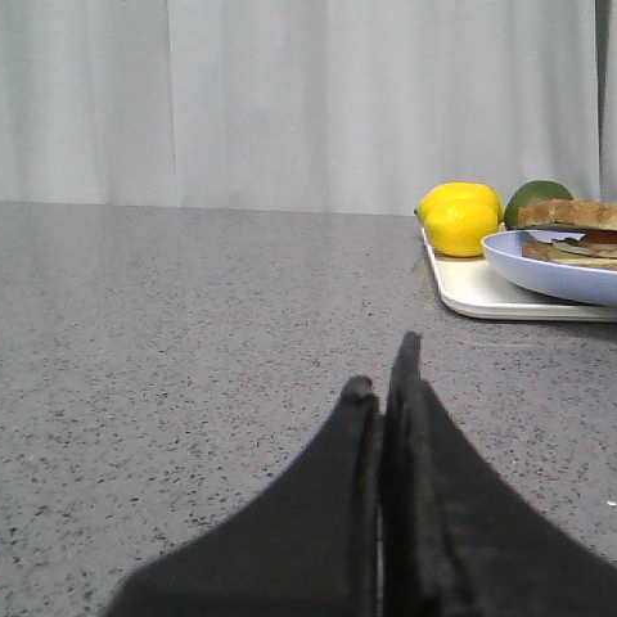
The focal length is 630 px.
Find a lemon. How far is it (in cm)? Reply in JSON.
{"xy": [458, 225], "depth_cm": 57.9}
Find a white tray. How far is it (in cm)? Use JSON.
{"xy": [472, 289], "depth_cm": 51.8}
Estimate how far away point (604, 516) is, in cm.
25.9
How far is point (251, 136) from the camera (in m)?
0.750
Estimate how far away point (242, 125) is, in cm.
74.4
